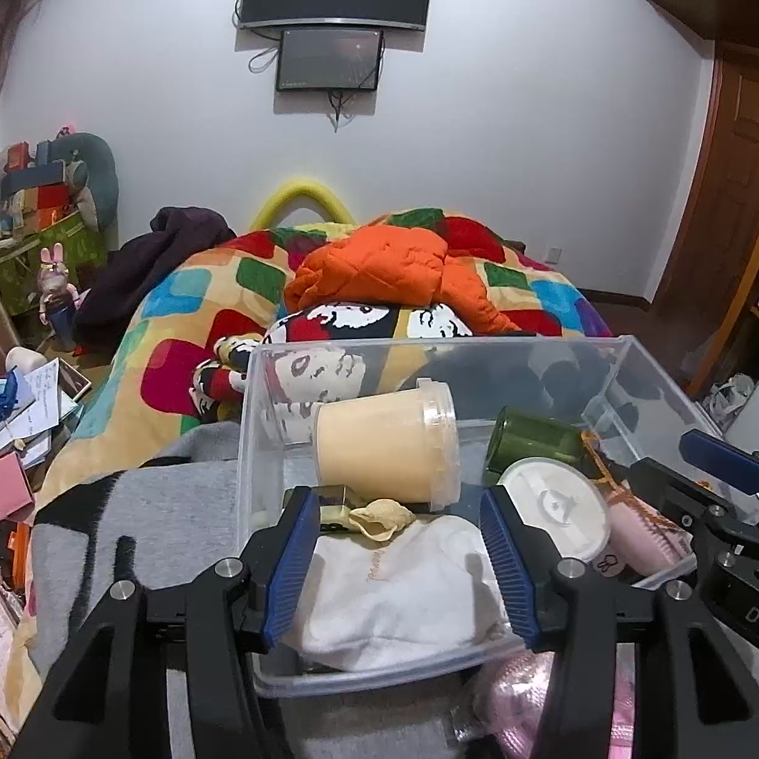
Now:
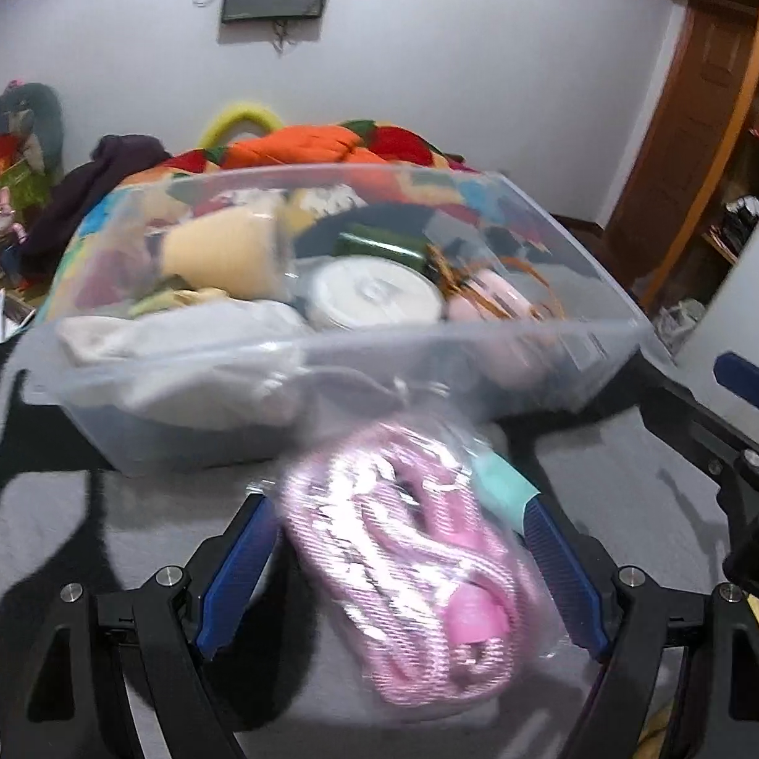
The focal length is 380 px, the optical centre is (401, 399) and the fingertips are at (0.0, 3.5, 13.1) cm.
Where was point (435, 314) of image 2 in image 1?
[604, 527]
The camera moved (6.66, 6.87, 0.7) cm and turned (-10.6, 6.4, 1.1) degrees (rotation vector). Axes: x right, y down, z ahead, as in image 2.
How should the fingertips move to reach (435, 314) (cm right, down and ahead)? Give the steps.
Match in image 1: (604, 527)
Lens distortion: too large to triangulate
Depth ≈ 17.4 cm
Right of the camera = (x - centre x) · depth / focal length = (435 - 401) · 17.4 / 380 = 1.6 cm
Down from the camera = (y - centre y) · depth / focal length = (314 - 399) · 17.4 / 380 = -3.9 cm
Offset = (right, down, depth) - fingertips = (1.6, -3.9, 17.4) - (0.0, 3.5, 13.1) = (1.6, -7.4, 4.3) cm
If I closed now, would that point be between the fingertips? no
